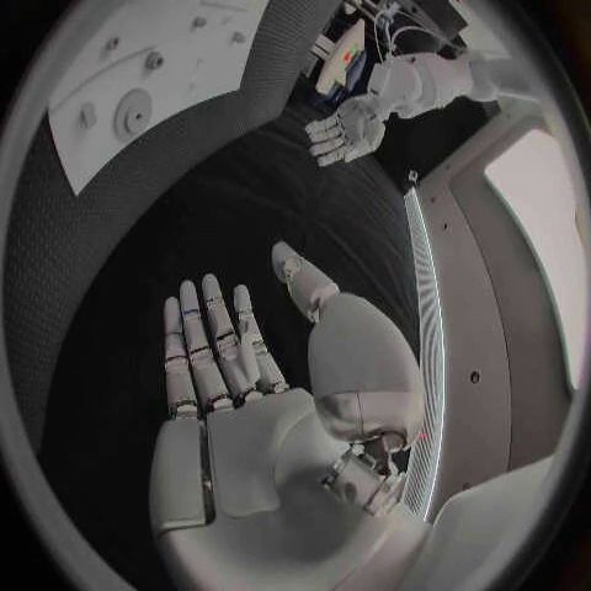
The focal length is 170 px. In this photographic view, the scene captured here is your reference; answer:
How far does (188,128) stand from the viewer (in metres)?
0.234

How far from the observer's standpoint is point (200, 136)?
0.920ft

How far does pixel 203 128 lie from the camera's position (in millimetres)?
274

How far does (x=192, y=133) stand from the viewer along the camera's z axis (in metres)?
0.253

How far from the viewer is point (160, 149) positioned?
0.199 m
